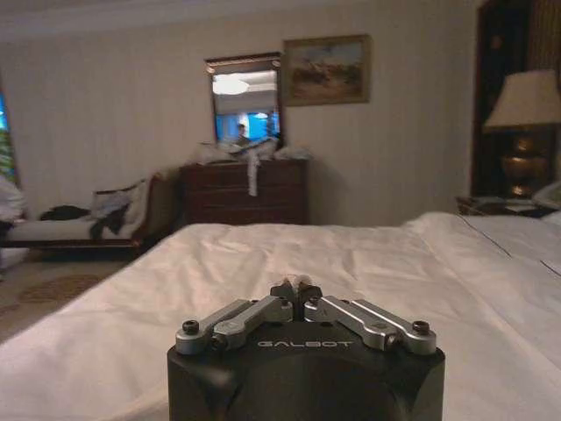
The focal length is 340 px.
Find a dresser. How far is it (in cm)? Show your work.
Pixel: (216, 196)
Edge pixels: (182, 192), (306, 192)
Apparent size = 306 - 182 = 124 px
True size ~ 115.5 cm
Distance = focal length * true size / apparent size = 340 * 115.5 / 124 = 316.7 cm
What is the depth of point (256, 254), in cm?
123.7
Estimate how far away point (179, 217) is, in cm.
369.8
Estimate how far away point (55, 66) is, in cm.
365.6
